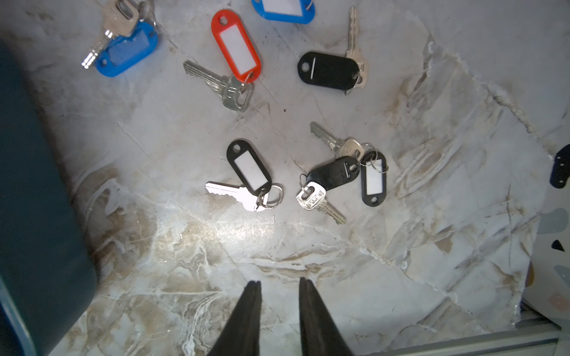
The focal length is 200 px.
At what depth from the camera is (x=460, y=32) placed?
163 mm

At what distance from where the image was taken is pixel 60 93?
14.5 cm

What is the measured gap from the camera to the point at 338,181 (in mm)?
176

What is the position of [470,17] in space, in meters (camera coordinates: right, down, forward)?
(0.152, -0.120, 0.161)

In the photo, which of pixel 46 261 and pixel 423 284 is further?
pixel 423 284

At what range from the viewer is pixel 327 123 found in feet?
0.551

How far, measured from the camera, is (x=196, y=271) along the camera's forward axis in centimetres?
18.5

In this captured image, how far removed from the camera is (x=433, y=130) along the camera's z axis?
179mm

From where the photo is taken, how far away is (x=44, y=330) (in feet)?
0.385

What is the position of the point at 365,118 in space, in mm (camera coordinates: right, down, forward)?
(72, -47, 170)

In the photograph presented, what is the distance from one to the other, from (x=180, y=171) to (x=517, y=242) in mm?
347

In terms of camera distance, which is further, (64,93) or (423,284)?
(423,284)

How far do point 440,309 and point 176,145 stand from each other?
31.6cm

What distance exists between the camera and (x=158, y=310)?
0.190m

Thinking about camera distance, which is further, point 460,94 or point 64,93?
point 460,94

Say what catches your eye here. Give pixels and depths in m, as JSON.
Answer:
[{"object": "black-tagged key", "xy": [250, 167], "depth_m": 0.165}]

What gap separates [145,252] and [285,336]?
0.160 m

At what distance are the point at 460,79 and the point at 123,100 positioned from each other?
0.274 metres
